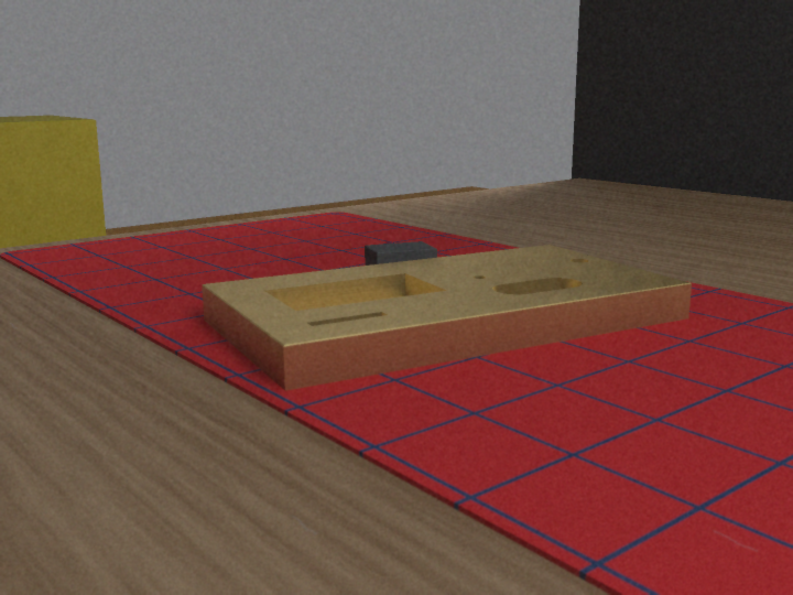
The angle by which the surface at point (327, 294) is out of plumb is 0°.
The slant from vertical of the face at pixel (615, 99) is 0°.
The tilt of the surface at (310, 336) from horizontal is 2°.
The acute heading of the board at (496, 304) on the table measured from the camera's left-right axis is 28°.
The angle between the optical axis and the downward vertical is 76°.
